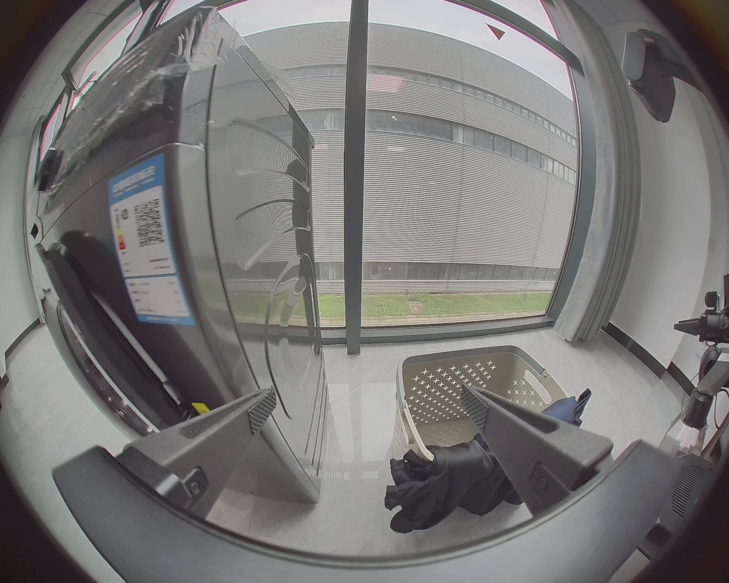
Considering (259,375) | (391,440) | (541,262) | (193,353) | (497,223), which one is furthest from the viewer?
(541,262)

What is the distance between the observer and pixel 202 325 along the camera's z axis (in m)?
0.11

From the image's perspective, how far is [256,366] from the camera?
0.568 ft

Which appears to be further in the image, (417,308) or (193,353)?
(417,308)

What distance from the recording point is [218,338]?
12.1 centimetres

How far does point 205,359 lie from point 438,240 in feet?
3.15

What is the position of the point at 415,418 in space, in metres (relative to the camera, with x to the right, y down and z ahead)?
(0.161, 0.402, 0.547)

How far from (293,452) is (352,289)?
0.61 m

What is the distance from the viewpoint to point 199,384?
0.13m

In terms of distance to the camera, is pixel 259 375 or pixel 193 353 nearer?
pixel 193 353

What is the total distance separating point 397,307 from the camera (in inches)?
40.50

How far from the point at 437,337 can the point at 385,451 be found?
670 millimetres

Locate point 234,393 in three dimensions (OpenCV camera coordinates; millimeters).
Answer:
(-110, 86, 138)

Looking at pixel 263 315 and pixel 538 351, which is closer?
pixel 263 315

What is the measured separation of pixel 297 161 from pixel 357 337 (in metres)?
0.75

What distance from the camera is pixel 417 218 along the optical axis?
0.85 m

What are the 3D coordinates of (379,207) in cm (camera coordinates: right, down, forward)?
(6.6, -36.7, 81.9)

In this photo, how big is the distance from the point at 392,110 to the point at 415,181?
13.06 inches

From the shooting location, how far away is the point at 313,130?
2.071 feet

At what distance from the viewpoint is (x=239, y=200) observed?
0.457 feet

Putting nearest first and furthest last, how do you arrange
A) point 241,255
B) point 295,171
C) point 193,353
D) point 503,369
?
point 193,353 < point 241,255 < point 295,171 < point 503,369

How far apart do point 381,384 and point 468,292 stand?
0.69 metres

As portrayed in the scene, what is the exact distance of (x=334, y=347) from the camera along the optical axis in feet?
3.22
